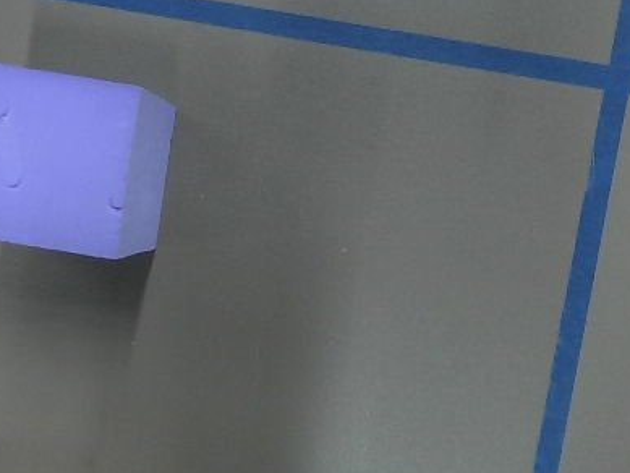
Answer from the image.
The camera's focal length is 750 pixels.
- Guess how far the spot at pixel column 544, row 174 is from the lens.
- About 31cm.
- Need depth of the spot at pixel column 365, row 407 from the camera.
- About 32cm.
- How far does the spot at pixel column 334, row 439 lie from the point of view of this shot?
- About 32cm.
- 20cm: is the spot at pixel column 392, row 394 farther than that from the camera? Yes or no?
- Yes.
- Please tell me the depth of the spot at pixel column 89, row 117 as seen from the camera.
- About 25cm.
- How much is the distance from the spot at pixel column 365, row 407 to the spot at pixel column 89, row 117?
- About 16cm.
